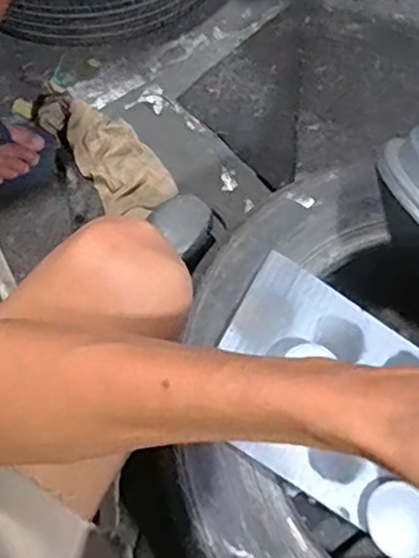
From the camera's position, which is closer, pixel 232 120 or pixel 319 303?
pixel 319 303

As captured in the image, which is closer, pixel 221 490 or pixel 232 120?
pixel 221 490

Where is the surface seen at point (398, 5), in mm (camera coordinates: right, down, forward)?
(281, -413, 926)

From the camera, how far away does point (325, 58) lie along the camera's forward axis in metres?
0.91

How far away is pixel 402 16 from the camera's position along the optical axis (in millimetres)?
924

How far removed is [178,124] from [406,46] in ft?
1.16

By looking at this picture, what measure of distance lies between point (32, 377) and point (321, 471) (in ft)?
1.23

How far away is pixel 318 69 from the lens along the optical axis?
0.91m

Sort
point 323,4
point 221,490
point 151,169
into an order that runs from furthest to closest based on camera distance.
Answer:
point 323,4 > point 151,169 > point 221,490

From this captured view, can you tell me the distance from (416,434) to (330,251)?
404mm

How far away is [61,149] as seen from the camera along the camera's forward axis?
0.82 meters

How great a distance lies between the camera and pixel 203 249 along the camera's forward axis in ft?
2.34

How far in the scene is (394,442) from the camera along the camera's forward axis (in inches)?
11.47

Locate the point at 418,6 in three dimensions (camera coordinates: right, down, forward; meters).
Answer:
(0.309, -0.408, 0.924)

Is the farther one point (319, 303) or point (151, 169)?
point (151, 169)

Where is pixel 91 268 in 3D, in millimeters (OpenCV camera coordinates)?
(-73, -7, 379)

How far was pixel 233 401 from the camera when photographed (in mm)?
308

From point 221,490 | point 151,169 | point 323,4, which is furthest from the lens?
point 323,4

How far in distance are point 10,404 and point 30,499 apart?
11.2cm

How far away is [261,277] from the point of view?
0.65m

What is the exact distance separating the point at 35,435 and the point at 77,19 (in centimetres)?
65.1

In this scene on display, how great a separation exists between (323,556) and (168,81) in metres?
0.62

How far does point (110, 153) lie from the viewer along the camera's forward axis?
825 millimetres
